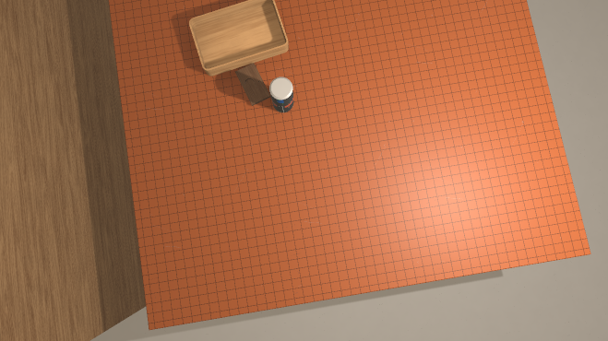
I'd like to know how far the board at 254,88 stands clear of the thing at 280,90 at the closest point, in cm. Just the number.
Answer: 0.9
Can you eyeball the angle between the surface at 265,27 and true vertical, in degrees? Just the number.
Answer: 90
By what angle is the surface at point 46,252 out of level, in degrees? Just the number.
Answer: 90
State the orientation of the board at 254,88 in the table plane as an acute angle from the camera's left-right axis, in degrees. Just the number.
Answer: 63
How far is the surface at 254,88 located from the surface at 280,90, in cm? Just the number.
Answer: 15.4
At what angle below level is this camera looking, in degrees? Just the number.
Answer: 84
